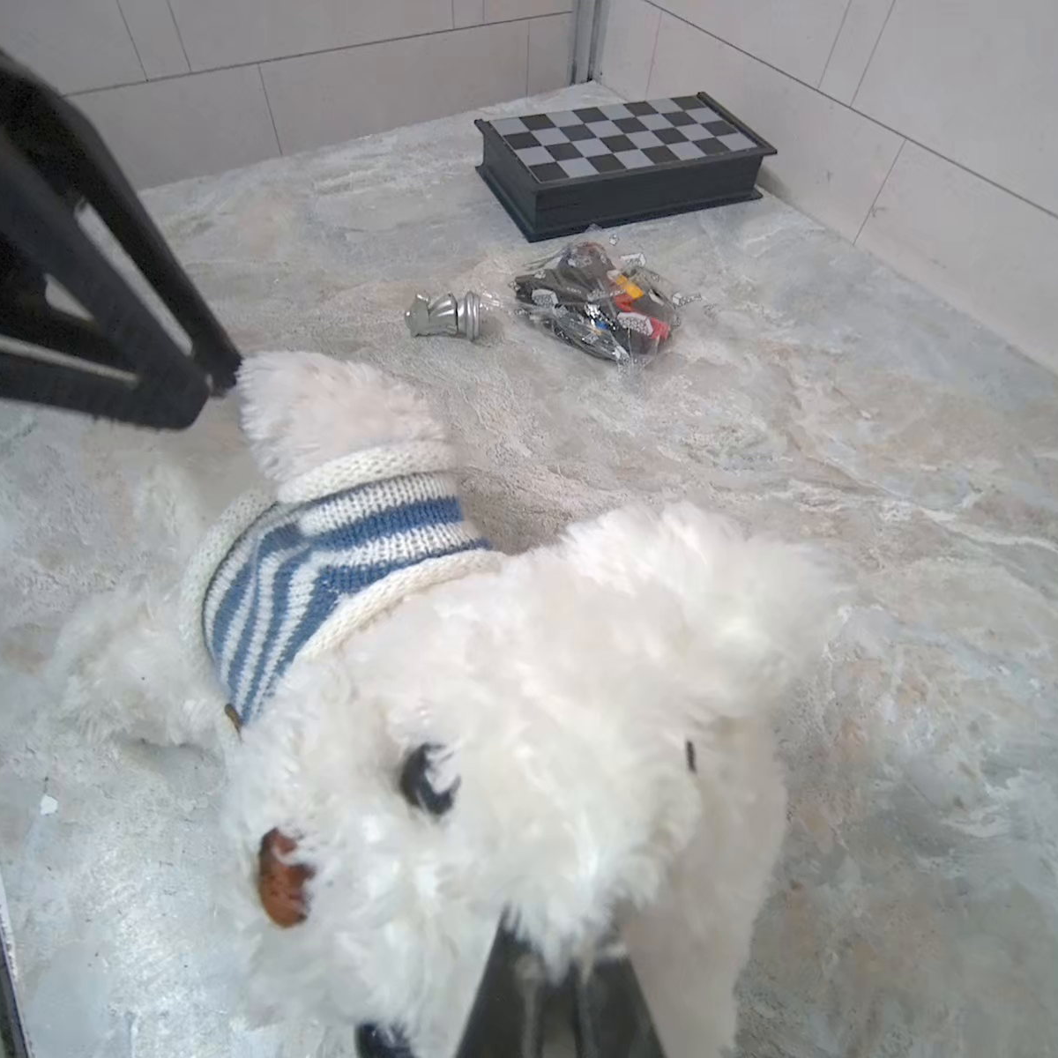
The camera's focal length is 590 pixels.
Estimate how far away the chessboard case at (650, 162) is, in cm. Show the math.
Real span ≈ 26.4 cm
Edges: (487, 182), (774, 148)
Apparent span = √((774 - 487)² + (182 - 148)²) = 289 px
Depth = focal length × real span / apparent span = 590 × 26.4 / 289 = 53.9 cm
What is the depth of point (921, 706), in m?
0.307
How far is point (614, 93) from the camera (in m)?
0.680
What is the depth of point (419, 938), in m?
0.092
